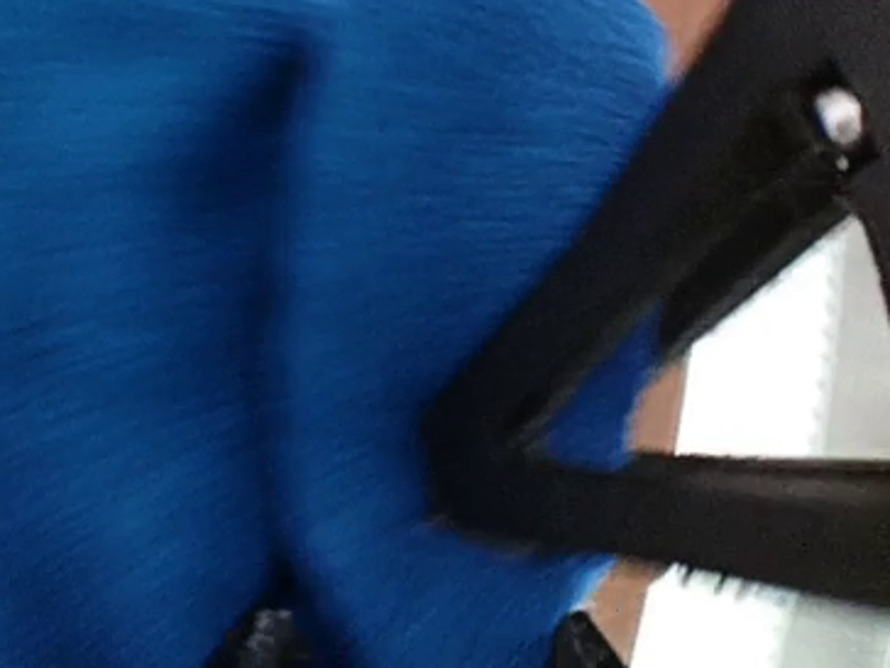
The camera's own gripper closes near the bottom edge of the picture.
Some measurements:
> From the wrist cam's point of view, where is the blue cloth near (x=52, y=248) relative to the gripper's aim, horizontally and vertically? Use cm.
left 3.9 centimeters; up 5.0 centimeters
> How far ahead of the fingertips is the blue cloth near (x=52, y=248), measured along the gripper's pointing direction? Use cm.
approximately 1.2 centimeters
